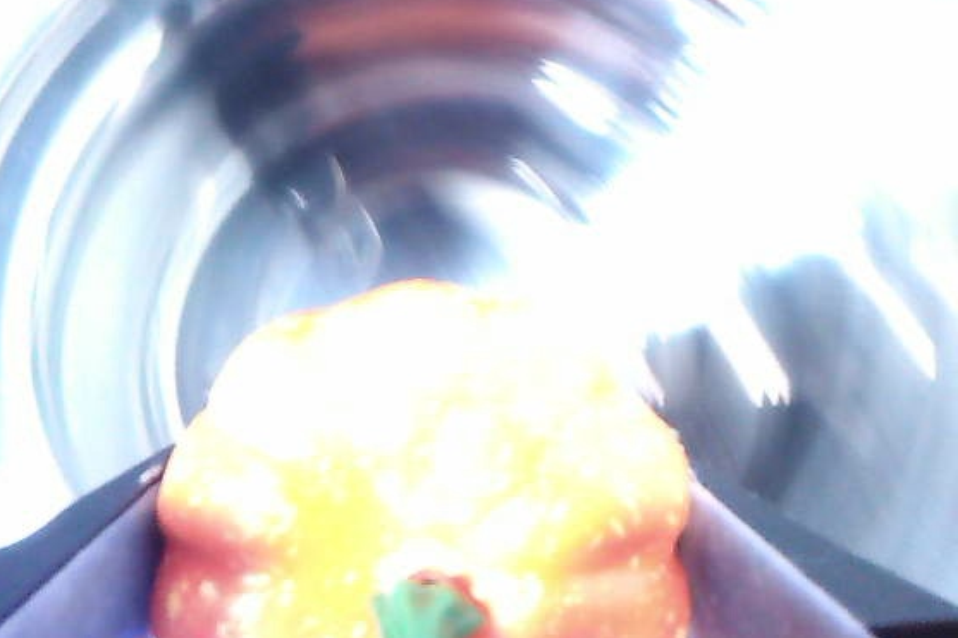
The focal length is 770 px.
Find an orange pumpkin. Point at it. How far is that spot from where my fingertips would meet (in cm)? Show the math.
Where the fingertips would meet: pixel (420, 465), depth ≈ 13.4 cm
Orange pumpkin: pixel (401, 430), depth ≈ 10.5 cm
Forward = object depth − fingertip depth = 10.5 − 13.4 = -2.9 cm
Right of the fingertips ≈ -0.3 cm
Down from the fingertips ≈ -1.0 cm
Distance = √(forward² + right² + down²) = √((-2.9)² + (-0.3)² + (-1.0)²) = 3.1 cm
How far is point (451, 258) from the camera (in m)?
0.283
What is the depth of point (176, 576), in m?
0.109
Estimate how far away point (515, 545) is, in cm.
9.9
